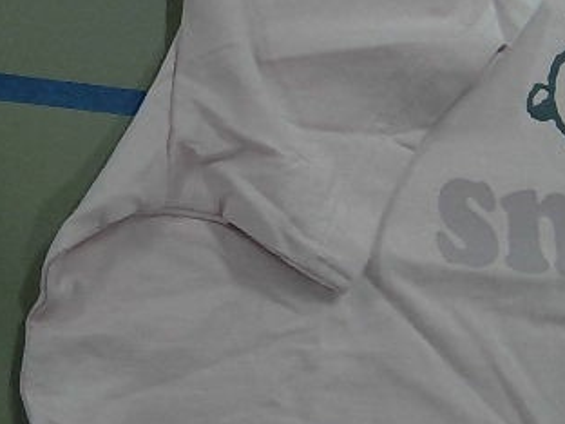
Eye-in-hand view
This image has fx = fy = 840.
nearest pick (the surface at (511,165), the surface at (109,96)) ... the surface at (109,96)
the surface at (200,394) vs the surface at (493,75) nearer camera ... the surface at (200,394)
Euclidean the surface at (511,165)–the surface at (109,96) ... 16.1 centimeters
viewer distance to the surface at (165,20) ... 31.2 centimeters
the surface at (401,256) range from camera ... 32.0 centimeters
